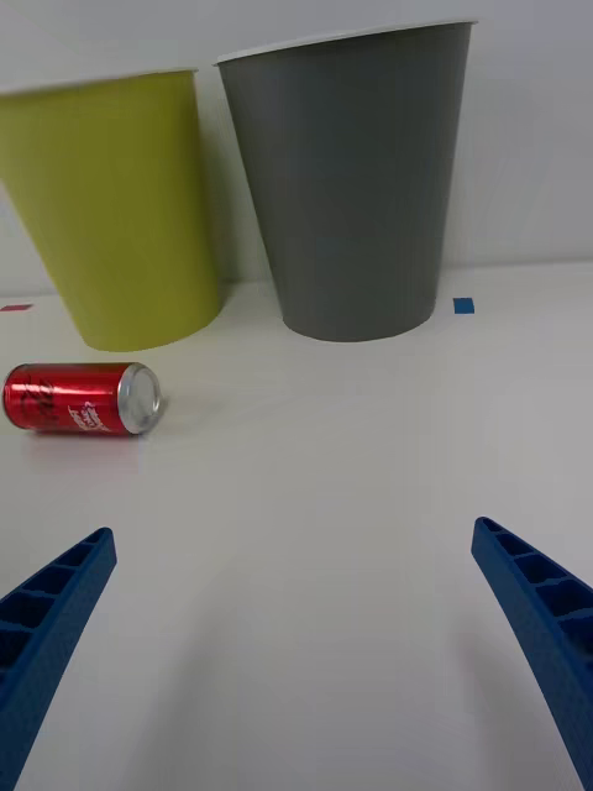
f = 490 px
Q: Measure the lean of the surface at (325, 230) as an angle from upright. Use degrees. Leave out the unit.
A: 5
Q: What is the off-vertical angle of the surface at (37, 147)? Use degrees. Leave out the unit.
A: 12
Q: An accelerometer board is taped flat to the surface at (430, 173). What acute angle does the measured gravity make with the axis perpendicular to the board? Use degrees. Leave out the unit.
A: 85
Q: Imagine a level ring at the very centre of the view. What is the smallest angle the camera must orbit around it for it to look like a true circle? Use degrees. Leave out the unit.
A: 57
